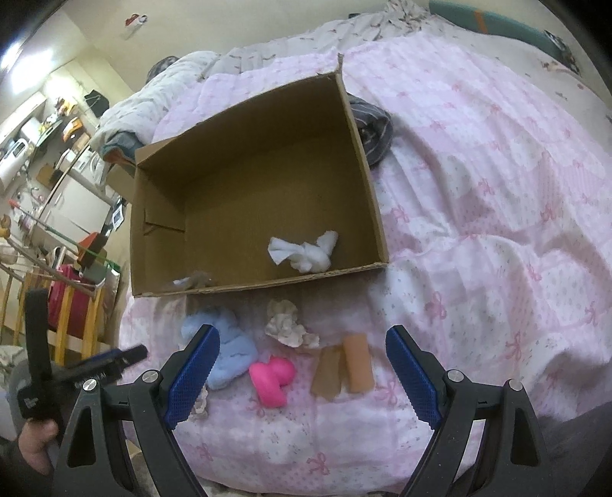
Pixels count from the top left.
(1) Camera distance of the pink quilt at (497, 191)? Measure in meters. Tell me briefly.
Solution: Close to 0.198 m.
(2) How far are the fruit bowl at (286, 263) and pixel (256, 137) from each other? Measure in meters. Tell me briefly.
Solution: I can't find the fruit bowl in this picture.
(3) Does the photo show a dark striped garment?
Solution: Yes.
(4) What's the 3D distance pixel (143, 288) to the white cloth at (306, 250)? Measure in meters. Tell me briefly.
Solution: Approximately 0.211 m.
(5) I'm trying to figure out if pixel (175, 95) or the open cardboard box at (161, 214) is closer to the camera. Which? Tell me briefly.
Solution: The open cardboard box at (161, 214) is closest.
